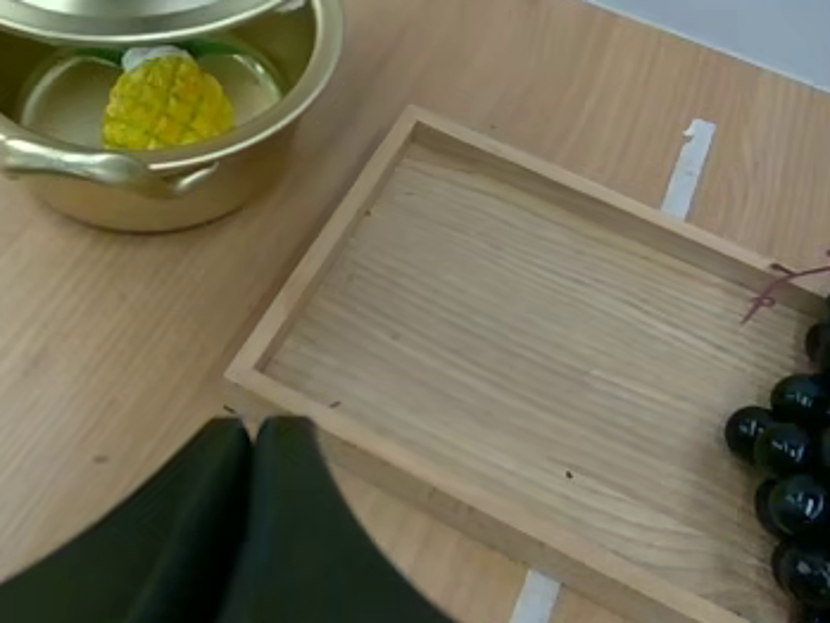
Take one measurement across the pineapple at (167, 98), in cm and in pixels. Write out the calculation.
Real size ≈ 4.9 cm
Edge pixels: (108, 98), (229, 98)
Size in pixels = 229 − 108 = 121 px
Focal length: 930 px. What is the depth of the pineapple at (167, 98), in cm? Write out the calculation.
Depth = focal length × real size ÷ size in pixels = 930 × 4.9 ÷ 121 = 37.7 cm
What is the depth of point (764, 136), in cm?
47.0
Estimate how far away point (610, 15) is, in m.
0.517
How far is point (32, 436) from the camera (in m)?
0.341
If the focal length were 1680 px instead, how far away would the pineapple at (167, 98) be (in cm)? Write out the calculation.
Depth = focal length × real size ÷ size in pixels = 1680 × 4.9 ÷ 121 = 68.0 cm
